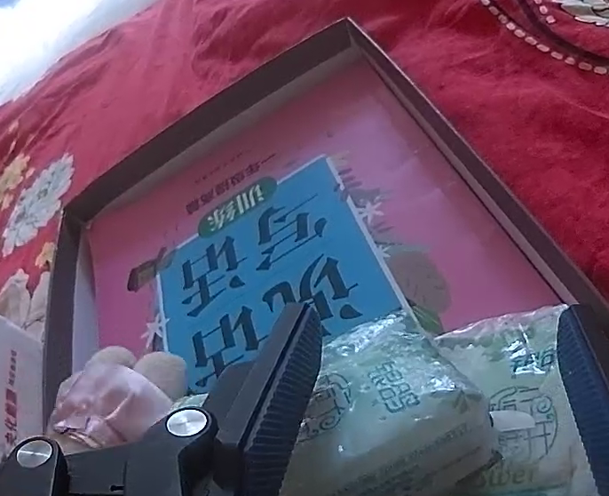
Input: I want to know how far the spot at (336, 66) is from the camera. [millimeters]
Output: The camera is 320 millimeters from the spot at (336, 66).
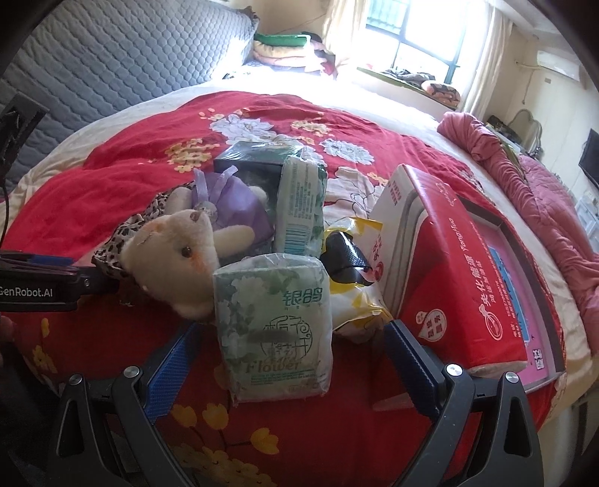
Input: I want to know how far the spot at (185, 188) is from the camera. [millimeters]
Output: The camera is 136 millimeters from the spot at (185, 188).
